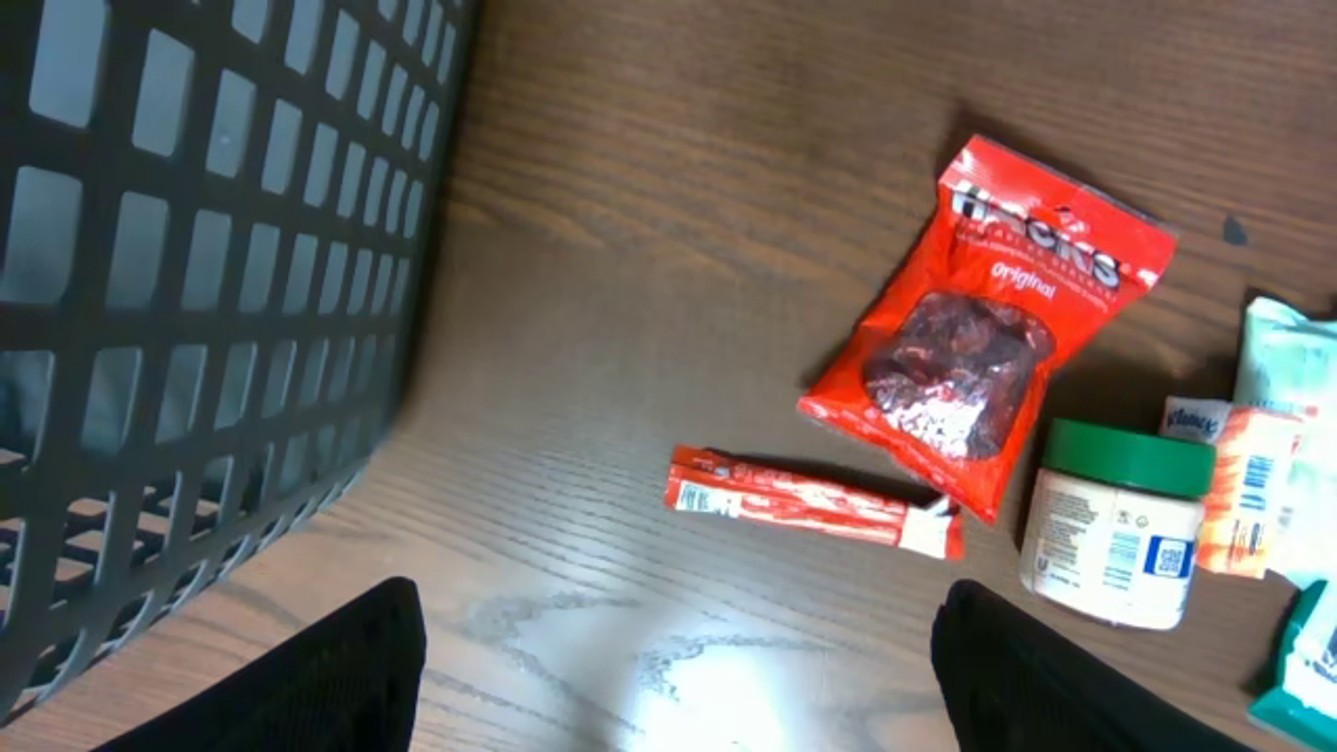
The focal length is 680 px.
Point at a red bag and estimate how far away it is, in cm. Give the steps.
Pixel: (1037, 257)
Opposite edges: (902, 462), (1077, 184)
Apparent size = sqrt((1077 - 902)^2 + (462 - 184)^2) = 328 px
Physical size ≈ 15.4 cm
Depth = focal length * physical size / apparent size = 680 * 15.4 / 328 = 31.9 cm
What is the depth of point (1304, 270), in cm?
33.6
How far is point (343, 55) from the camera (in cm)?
22.0
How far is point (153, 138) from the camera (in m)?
0.151
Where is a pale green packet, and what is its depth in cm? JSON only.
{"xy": [1287, 358], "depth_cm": 32.4}
